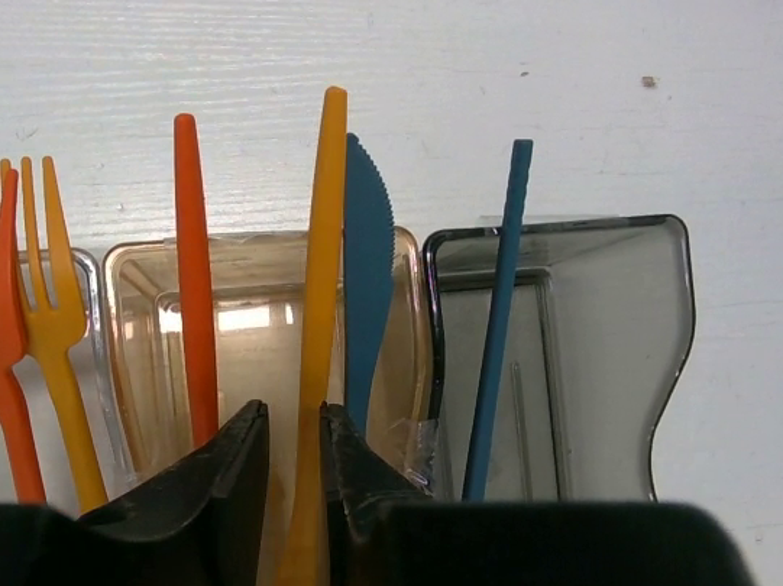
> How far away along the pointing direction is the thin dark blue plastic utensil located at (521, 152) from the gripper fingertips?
5.6 centimetres
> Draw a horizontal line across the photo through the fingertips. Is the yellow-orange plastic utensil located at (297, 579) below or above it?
below
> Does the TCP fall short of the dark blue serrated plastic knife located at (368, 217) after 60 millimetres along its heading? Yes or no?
no
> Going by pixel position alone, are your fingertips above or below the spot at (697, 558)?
above
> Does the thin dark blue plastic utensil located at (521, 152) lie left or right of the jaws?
right
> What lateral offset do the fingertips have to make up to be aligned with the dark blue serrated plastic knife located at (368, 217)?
right by 1.9 centimetres
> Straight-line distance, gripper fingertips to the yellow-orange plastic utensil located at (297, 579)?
6.5 centimetres
